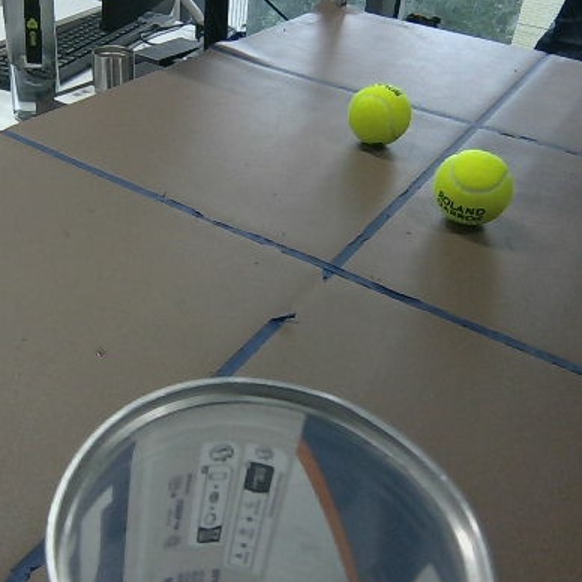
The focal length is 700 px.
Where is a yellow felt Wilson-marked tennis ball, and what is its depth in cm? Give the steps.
Location: (473, 179)
Opposite edges: (435, 187), (512, 187)
Span in the image = 512 - 435 = 77 px
Real span ~ 6.5 cm
Distance = focal length * real span / span in the image = 700 * 6.5 / 77 = 59.1 cm
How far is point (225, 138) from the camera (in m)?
0.77
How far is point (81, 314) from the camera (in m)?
0.50
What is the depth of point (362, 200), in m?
0.67
